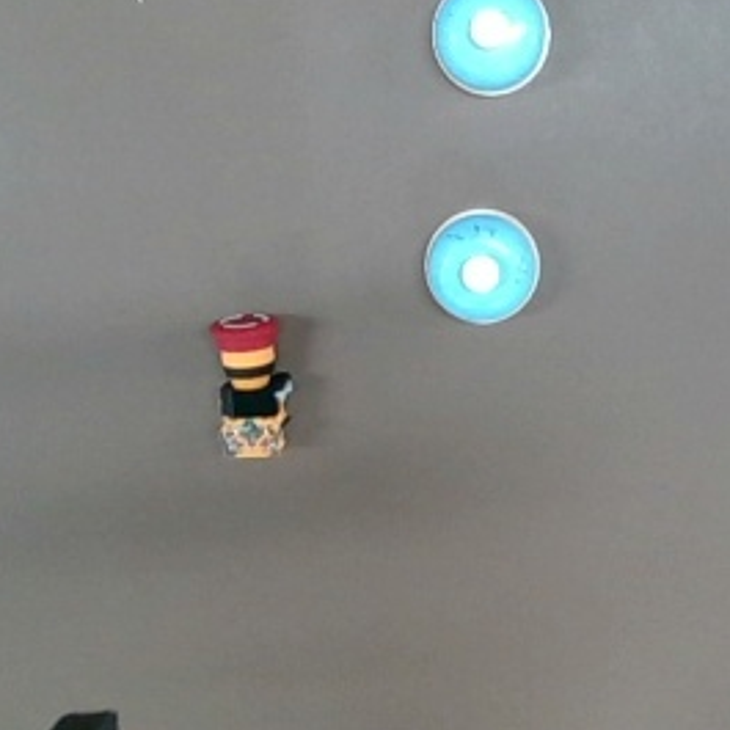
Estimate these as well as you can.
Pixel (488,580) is 0.000 m above the table.
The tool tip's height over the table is 0.451 m.
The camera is 0.601 m above the table.
